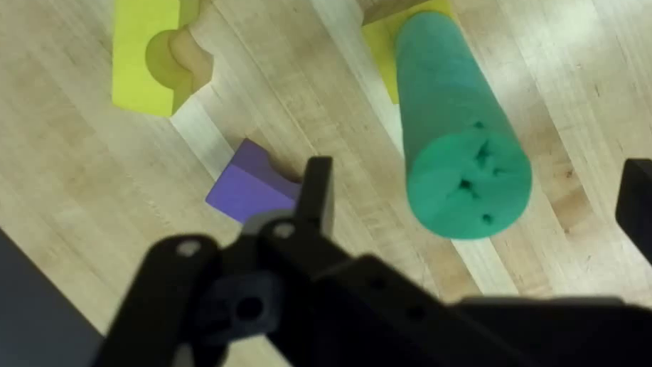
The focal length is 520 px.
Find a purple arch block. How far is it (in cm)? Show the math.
Position in the image: (250, 190)
Edges: (237, 220), (272, 167)
Size in the image = √((272 - 237)² + (220 - 167)²) = 64 px
Physical size ≈ 4.2 cm
Depth = focal length × physical size / size in the image = 520 × 4.2 / 64 = 34.1 cm
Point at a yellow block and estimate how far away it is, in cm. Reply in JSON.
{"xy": [156, 2], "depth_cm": 29.8}
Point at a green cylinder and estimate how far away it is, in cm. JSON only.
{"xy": [468, 162], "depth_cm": 15.1}
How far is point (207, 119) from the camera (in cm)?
36.8
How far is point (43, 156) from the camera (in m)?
0.38
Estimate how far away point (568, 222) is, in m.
0.40
